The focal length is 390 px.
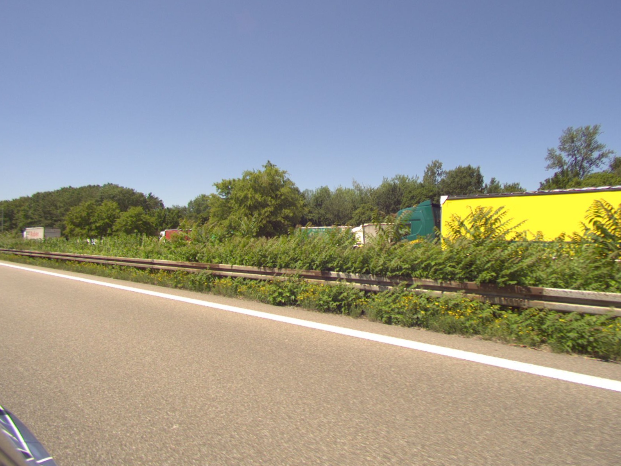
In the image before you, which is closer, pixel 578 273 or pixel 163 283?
pixel 578 273

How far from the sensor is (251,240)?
11.9 metres

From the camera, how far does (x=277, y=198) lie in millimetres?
45805

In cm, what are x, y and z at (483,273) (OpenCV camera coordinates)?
(278, 62, 619)

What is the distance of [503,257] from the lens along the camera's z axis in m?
5.97

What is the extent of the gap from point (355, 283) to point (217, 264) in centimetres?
486

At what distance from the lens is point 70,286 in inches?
477

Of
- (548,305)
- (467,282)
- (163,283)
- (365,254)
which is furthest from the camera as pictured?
(163,283)

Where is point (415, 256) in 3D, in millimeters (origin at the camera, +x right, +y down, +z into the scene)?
(1994, 422, 7318)

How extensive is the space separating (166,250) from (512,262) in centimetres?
1266

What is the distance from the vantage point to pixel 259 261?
9.94 m

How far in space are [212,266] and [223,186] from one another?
4279 cm

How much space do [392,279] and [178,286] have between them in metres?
6.85

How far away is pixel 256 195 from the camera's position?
46122 mm

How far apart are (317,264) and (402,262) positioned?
7.36 feet

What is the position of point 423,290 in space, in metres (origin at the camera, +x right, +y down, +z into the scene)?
(1.96, 0.96, 6.68)

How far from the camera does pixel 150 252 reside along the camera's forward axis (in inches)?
570

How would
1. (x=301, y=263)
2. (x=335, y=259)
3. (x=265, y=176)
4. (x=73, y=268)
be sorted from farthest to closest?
(x=265, y=176)
(x=73, y=268)
(x=301, y=263)
(x=335, y=259)

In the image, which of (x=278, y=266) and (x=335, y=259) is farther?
(x=278, y=266)

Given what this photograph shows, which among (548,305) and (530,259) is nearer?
(548,305)

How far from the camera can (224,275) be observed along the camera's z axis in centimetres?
1073

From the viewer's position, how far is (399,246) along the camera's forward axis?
813 centimetres

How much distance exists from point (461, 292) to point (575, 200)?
12688 millimetres
